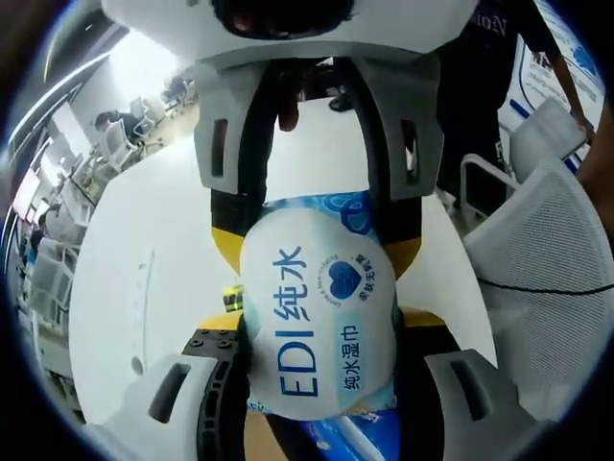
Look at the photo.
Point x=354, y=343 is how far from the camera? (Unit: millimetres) 71 mm.
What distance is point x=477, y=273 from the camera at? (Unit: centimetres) 24.6 cm.
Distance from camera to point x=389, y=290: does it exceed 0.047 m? Yes.
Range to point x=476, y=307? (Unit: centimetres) 20.2 cm.
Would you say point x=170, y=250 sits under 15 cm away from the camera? No.
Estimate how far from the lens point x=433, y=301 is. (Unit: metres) 0.223 m.
